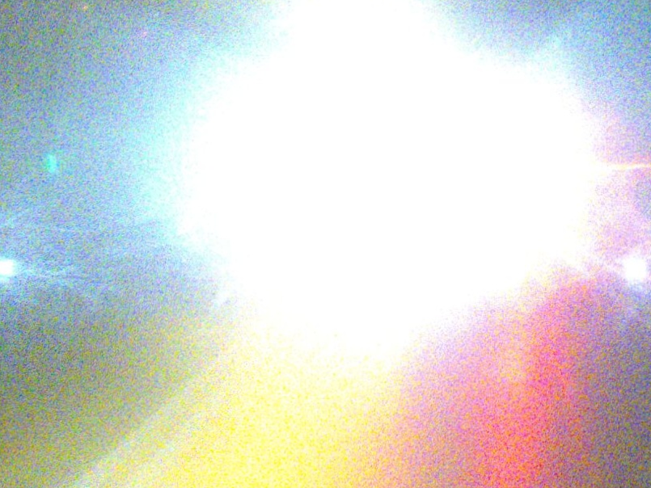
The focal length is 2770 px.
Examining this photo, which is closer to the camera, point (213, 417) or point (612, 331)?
point (213, 417)

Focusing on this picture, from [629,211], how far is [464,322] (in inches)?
75.3

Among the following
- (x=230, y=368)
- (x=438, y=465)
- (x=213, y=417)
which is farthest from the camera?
(x=438, y=465)

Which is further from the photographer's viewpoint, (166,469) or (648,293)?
(648,293)

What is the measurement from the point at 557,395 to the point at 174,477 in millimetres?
14045

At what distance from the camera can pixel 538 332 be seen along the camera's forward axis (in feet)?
87.5

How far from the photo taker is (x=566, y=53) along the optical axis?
26697 millimetres

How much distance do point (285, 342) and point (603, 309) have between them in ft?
18.8

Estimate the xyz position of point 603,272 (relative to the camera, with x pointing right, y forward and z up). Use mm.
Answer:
(2681, 26654, -277)

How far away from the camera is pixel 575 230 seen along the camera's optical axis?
87.5 ft

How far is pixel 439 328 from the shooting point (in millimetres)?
26715

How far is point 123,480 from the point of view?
12.9m

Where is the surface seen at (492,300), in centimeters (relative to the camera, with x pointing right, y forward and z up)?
(161, 2671, -54)

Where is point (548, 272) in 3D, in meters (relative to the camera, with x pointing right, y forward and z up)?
(2.15, 26.70, -0.28)

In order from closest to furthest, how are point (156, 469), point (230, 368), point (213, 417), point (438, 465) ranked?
point (156, 469)
point (213, 417)
point (230, 368)
point (438, 465)

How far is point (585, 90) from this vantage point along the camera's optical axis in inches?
1051

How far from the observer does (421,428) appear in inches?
1054

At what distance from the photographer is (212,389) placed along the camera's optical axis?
17.6 metres

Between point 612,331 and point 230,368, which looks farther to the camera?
point 612,331

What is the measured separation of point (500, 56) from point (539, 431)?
3636mm

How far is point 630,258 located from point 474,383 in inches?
75.5

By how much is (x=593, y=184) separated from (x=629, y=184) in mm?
360

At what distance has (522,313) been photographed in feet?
87.6
